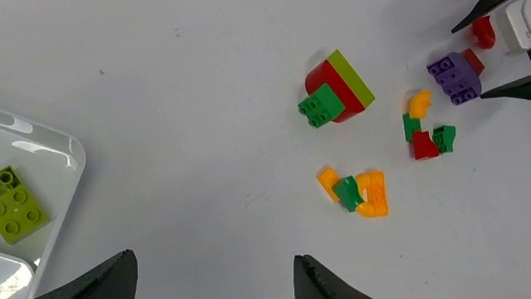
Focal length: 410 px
the depth at the lime brick near column 338, row 61? A rough figure will do.
approximately 40 cm

Could you estimate how far the purple brick near column 452, row 72 is from the camera? A rough figure will do.
approximately 48 cm

The square green lego near column 11, row 206 is how far from the camera? A rough figure will do.
approximately 29 cm

Please tell me how long the purple brick near column 452, row 72 is. A rough figure will do.
approximately 6 cm

